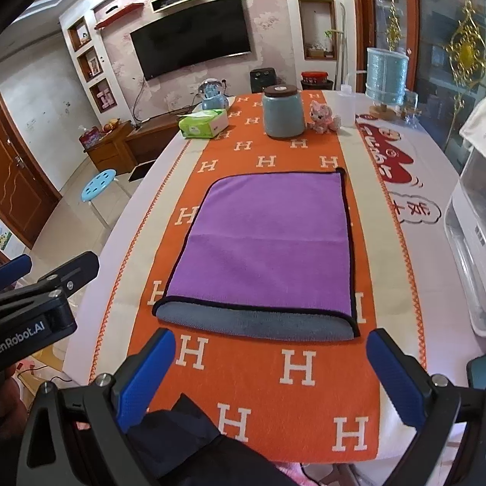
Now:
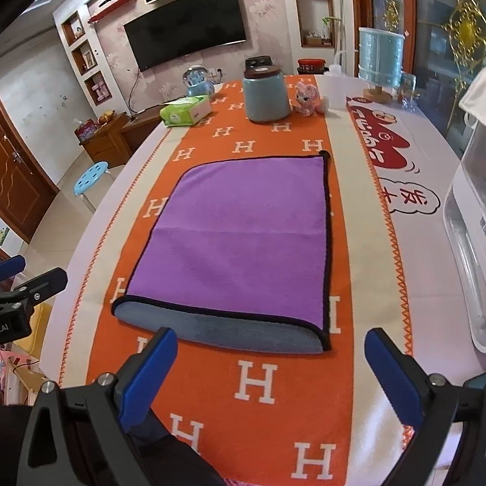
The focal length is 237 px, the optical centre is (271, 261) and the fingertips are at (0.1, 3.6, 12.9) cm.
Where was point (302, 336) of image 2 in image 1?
[337, 325]
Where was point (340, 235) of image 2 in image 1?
[360, 242]
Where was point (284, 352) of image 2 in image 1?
[321, 340]
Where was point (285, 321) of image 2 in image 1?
[322, 313]
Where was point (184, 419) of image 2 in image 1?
[232, 407]
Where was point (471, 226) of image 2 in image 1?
[468, 233]
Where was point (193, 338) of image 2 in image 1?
[240, 332]
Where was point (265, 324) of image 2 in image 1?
[305, 316]
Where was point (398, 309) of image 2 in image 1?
[410, 302]
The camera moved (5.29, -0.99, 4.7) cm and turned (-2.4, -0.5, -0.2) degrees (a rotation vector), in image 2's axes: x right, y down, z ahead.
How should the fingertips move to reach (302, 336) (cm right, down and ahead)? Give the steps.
Same point in image 1: (337, 325)
Lens distortion: too large to triangulate
Estimated depth ≈ 24.0 cm
Right of the camera ≈ 3.3 cm
Down from the camera ≈ 7.8 cm
Offset = (right, down, depth) - fingertips = (3.3, 7.8, 24.0) - (0.1, 3.6, 12.9) = (3.2, 4.2, 11.1) cm
Between the fingers? no
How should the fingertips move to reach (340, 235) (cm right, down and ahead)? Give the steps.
Same point in image 1: (360, 242)
Lens distortion: too large to triangulate
Estimated depth ≈ 32.1 cm
Right of the camera ≈ 9.7 cm
Down from the camera ≈ -3.7 cm
Offset = (right, down, depth) - fingertips = (9.7, -3.7, 32.1) - (0.1, 3.6, 12.9) = (9.6, -7.3, 19.2) cm
Between the fingers? no
